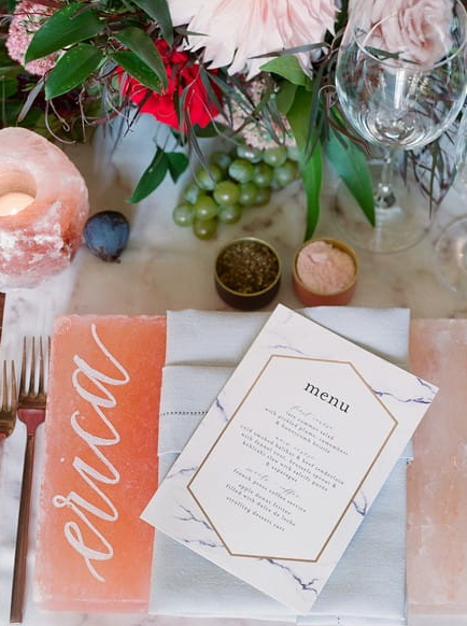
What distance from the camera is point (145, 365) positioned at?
845mm

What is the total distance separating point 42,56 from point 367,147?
1.13ft

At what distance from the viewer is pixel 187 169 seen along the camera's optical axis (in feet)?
3.27

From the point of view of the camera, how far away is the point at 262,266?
2.93ft

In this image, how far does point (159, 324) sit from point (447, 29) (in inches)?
15.8

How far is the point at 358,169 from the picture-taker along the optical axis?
3.03ft

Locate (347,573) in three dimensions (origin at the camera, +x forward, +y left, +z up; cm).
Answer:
(74, -10, -23)

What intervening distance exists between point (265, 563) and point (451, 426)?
9.0 inches

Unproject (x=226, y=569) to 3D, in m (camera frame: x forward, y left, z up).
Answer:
(0.74, 0.01, -0.22)

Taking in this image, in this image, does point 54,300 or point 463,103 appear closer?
point 463,103

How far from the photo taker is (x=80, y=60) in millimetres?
788

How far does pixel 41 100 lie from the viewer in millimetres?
970

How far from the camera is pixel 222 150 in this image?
3.30ft

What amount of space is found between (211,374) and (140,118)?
1.28ft

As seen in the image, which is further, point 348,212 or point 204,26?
point 348,212

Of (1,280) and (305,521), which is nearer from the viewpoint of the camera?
(305,521)

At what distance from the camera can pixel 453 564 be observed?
775 millimetres

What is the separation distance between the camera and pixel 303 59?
0.82 m

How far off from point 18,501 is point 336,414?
0.33 meters

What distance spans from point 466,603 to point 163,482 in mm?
297

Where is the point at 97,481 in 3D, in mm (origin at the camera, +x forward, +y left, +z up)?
(802, 128, -158)
